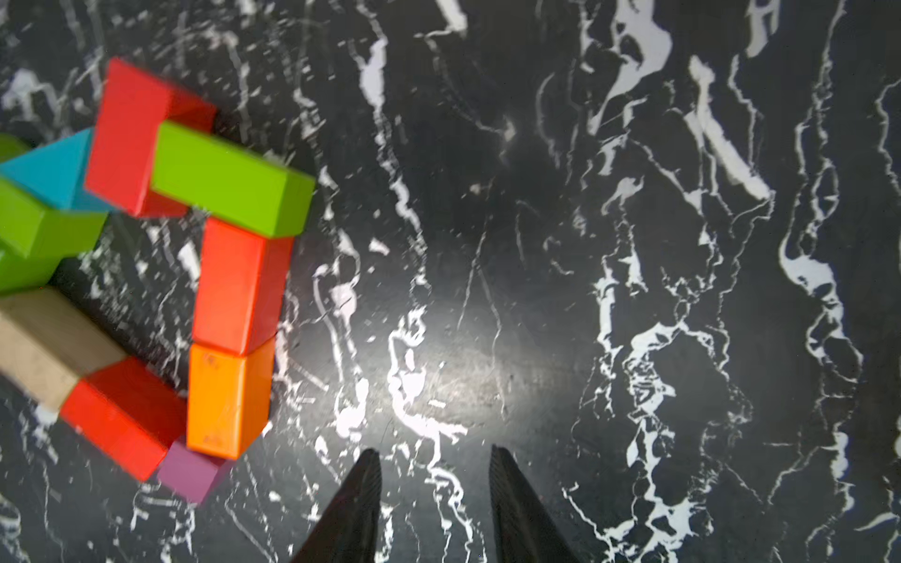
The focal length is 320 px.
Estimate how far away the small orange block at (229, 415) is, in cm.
18.0
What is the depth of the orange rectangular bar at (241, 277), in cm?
15.6
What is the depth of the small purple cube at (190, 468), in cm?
17.7
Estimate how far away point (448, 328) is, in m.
0.18
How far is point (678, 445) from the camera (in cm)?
18.7
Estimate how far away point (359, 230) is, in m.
0.17
